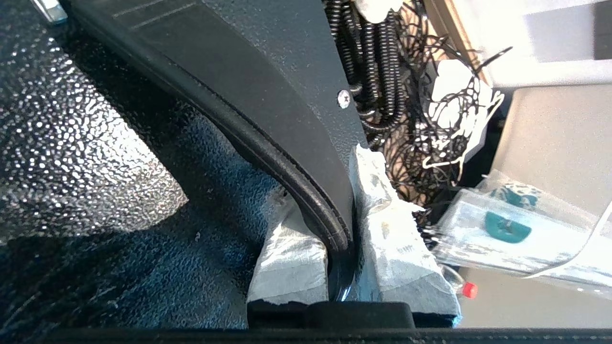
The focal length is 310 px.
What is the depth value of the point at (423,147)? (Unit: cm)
Looks like 75.2 cm.

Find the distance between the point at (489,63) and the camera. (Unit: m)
The point at (489,63) sits about 0.778 m away.

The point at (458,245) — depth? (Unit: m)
About 0.655 m from the camera.

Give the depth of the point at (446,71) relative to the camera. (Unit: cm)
The depth is 77.2 cm.

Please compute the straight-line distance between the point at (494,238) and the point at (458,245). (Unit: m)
It's about 0.075 m.

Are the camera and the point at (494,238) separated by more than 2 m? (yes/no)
No.

